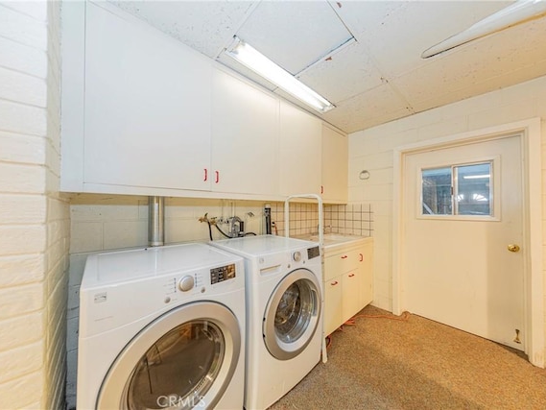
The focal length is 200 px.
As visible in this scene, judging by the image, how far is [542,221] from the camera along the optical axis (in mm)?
1599

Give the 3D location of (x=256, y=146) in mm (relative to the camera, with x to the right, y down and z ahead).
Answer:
(-143, -498, 1733)

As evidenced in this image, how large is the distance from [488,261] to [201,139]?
2.73m

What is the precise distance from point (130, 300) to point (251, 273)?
1.90ft

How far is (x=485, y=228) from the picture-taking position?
1.94 meters

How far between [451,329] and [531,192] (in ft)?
4.67

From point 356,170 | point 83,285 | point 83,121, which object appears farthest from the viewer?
point 356,170

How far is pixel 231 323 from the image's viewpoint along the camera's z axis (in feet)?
3.38

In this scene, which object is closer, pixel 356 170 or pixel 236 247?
pixel 236 247

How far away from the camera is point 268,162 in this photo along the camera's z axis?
1.83 meters

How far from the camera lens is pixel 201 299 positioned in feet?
3.06

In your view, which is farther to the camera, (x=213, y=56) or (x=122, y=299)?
(x=213, y=56)

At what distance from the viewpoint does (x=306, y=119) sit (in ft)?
7.15

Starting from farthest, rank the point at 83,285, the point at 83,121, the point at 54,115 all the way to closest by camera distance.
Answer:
the point at 83,121
the point at 54,115
the point at 83,285

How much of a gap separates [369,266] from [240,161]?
6.57ft

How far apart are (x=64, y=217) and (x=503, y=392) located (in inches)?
114

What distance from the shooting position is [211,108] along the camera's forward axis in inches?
57.1

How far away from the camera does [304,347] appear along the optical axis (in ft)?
4.66

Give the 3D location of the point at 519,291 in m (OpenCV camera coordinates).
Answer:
(2.11, 0.74, 1.77)

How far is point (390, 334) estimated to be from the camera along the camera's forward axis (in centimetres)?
195

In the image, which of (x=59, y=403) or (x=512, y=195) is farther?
(x=512, y=195)

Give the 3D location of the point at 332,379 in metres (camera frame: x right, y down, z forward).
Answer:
(0.42, 1.24, 1.45)

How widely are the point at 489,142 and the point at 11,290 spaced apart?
320 centimetres
